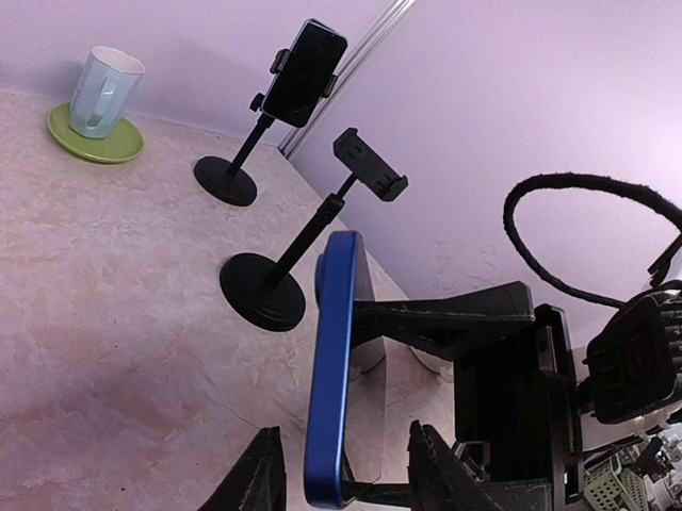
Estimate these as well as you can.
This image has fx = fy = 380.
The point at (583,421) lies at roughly 137mm from the camera.
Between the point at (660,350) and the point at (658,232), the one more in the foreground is the point at (660,350).
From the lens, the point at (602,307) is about 598mm away.
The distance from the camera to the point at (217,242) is 462mm.
